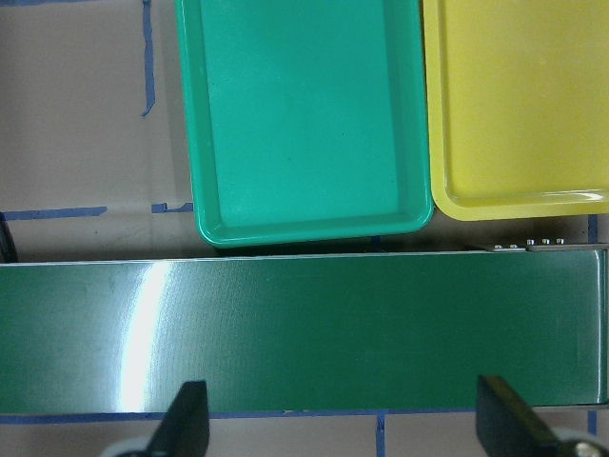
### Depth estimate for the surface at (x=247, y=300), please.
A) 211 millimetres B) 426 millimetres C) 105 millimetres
B

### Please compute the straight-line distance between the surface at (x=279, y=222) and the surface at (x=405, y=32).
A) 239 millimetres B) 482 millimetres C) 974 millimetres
A

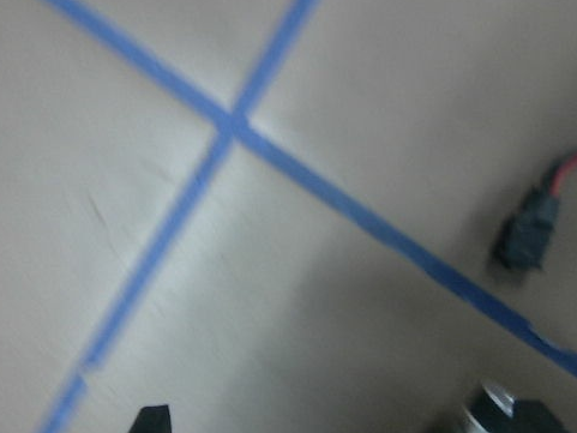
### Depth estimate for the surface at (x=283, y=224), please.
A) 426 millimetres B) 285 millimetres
B

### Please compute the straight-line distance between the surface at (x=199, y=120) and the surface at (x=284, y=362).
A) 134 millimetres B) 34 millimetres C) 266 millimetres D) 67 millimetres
A

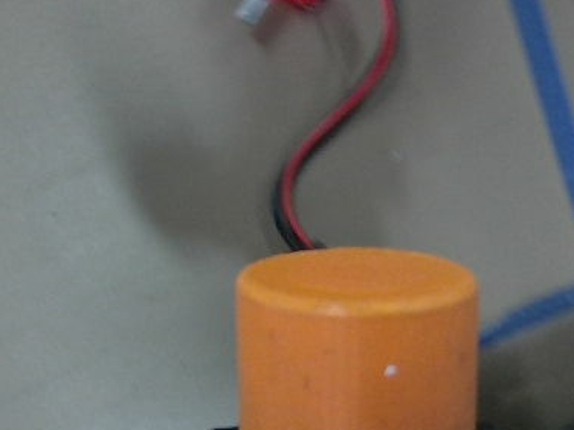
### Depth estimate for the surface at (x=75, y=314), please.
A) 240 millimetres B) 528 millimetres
A

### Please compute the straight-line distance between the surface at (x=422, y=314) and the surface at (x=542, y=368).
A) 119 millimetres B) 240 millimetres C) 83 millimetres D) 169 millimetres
D

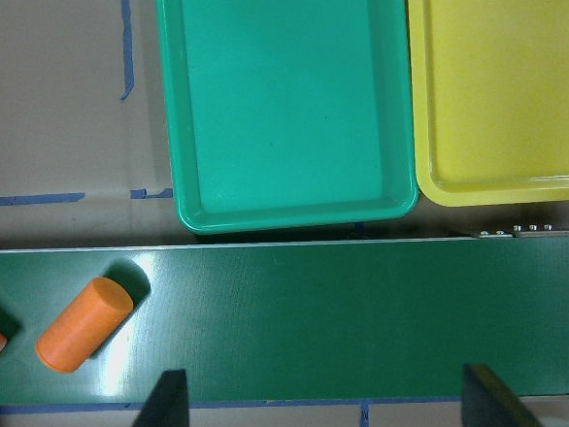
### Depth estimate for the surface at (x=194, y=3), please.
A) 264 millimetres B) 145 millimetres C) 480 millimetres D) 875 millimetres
C

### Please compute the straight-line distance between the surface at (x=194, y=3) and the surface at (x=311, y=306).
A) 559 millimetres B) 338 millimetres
B

